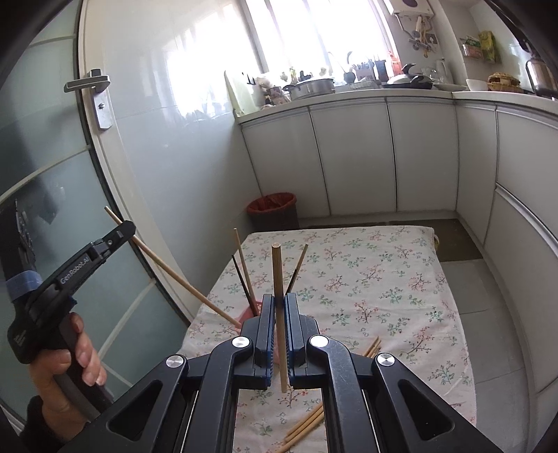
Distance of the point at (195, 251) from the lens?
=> 76.3 centimeters.
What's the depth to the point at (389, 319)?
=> 36.7 centimeters.
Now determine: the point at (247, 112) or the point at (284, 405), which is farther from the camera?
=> The point at (247, 112).
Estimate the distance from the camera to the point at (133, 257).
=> 42.2 centimeters.
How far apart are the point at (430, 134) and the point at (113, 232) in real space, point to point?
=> 124.1 centimeters.
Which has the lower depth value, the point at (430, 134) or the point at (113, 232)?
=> The point at (113, 232).
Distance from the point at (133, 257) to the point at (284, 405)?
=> 44.6 centimeters.
